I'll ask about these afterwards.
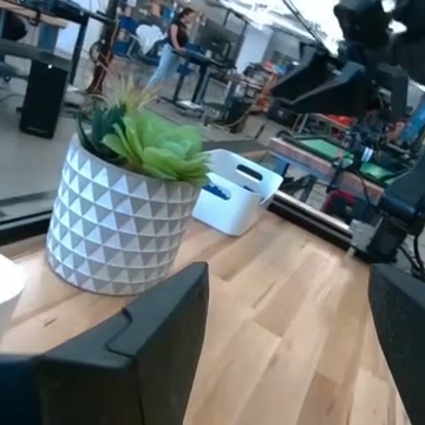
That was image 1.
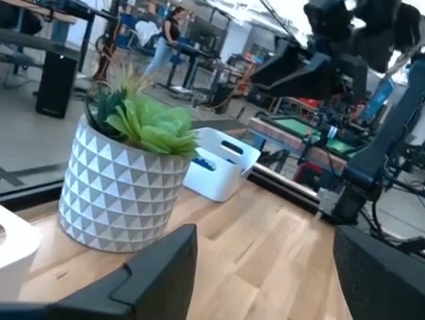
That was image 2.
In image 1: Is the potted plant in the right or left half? left
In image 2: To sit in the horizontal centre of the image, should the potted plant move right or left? right
